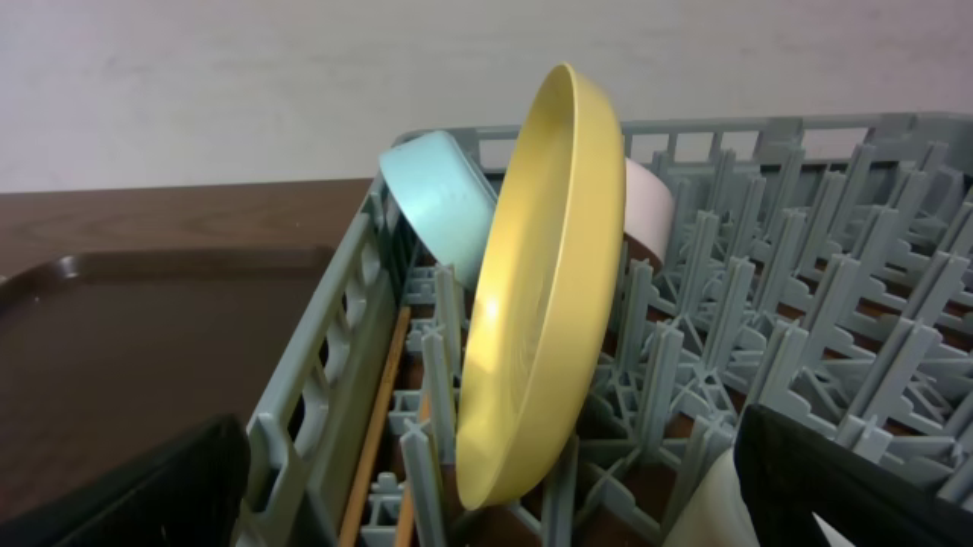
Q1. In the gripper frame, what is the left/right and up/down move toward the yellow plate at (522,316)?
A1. 2.2 centimetres right, 6.8 centimetres down

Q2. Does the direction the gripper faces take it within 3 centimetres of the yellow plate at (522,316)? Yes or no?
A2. No

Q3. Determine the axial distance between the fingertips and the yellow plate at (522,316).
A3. 17.1 centimetres

